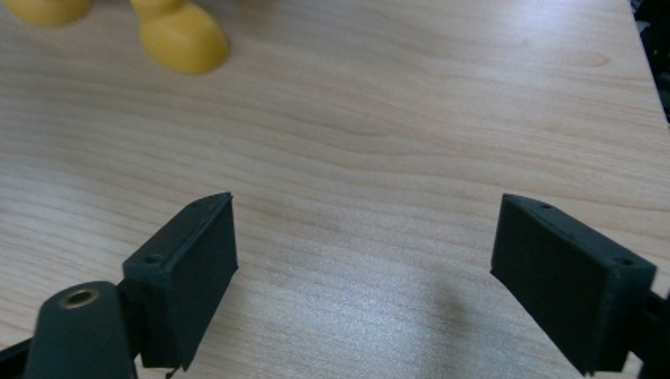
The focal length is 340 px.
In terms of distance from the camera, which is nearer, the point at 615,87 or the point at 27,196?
the point at 27,196

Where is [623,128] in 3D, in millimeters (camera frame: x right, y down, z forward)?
(137, -29, 161)

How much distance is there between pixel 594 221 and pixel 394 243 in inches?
3.23

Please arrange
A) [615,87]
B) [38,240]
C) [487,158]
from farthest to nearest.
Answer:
[615,87] > [487,158] > [38,240]

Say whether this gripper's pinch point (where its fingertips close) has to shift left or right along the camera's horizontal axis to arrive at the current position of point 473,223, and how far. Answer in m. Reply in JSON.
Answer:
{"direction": "right", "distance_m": 0.045}

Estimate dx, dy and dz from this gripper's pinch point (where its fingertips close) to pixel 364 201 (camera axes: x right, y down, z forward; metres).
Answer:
(0.003, -0.002, 0.024)

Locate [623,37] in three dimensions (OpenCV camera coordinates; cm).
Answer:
(16.9, -8.9, 19.9)

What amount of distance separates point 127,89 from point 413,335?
0.17 meters

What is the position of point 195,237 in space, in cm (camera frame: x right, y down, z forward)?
(-2.9, 1.0, 7.1)

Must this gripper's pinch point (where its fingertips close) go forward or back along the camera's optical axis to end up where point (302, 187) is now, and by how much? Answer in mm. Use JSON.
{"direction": "forward", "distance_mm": 26}

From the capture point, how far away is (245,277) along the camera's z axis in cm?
11.9

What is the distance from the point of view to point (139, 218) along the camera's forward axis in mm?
129

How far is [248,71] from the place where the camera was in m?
0.17

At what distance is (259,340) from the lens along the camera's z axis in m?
0.11

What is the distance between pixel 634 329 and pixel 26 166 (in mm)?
199

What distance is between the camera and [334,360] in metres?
0.11

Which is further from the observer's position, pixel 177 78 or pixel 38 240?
pixel 177 78

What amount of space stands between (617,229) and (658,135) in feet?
0.21

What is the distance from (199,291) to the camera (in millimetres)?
72

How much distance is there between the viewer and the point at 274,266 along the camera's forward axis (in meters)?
0.12

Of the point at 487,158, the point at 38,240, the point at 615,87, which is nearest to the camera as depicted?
the point at 38,240

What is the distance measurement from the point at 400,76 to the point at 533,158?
0.242 ft

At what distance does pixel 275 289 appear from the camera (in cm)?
11.7

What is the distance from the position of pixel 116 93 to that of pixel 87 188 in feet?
0.17

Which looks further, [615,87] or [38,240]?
[615,87]

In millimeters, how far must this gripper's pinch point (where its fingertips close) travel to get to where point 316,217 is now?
25

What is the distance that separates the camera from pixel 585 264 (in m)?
0.07
